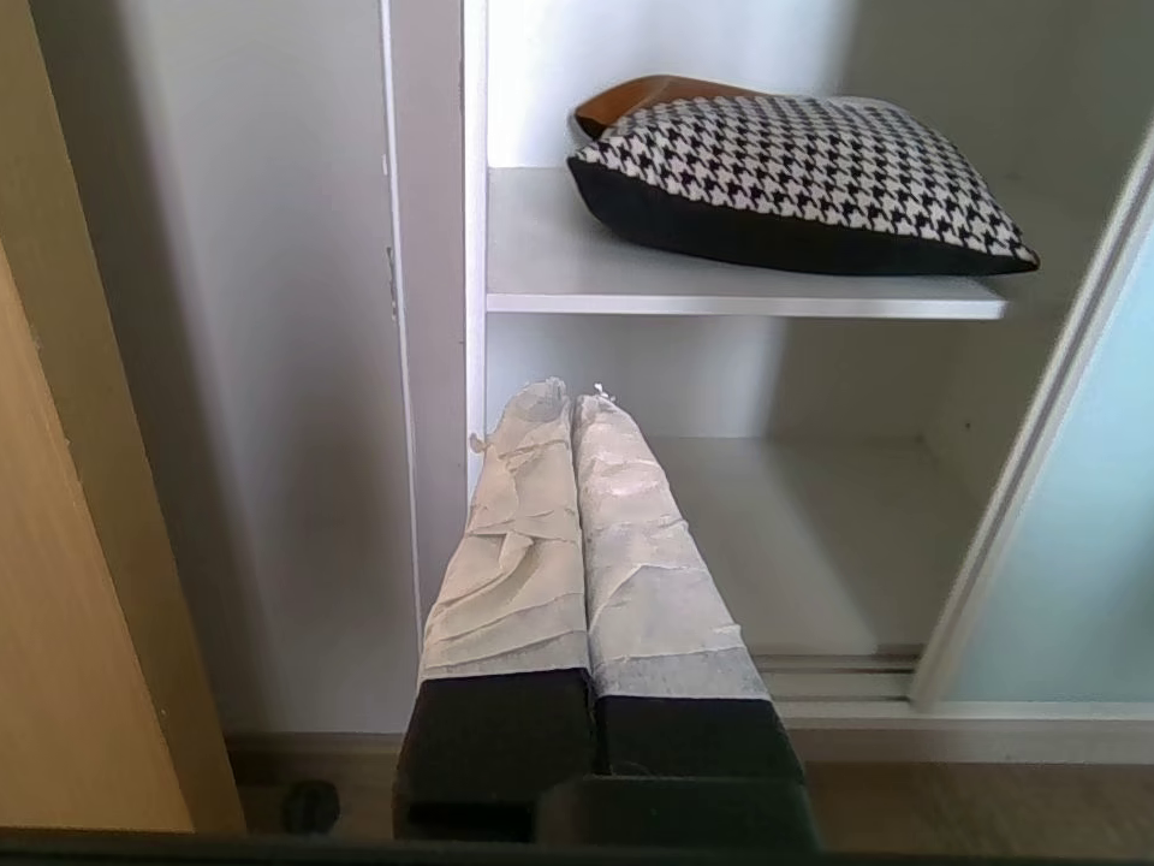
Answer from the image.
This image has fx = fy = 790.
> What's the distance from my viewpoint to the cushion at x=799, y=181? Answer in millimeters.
I'd estimate 705 mm.
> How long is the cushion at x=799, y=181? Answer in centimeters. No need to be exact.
Looks like 38 cm.
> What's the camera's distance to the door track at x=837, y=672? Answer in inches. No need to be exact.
The door track at x=837, y=672 sits about 36 in away.
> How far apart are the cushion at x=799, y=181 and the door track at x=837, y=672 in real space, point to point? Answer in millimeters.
566 mm
